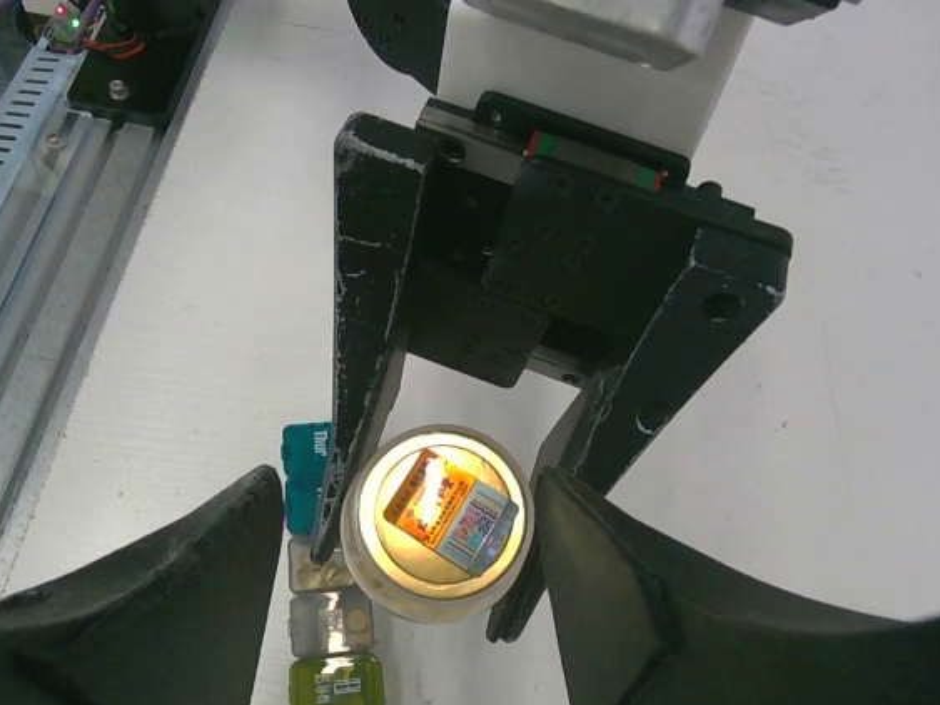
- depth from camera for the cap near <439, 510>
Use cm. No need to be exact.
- 14cm.
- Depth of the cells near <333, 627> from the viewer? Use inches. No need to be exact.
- 12in.
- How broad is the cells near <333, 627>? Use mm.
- 38mm.
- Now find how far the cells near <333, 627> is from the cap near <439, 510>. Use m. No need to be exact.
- 0.18m.
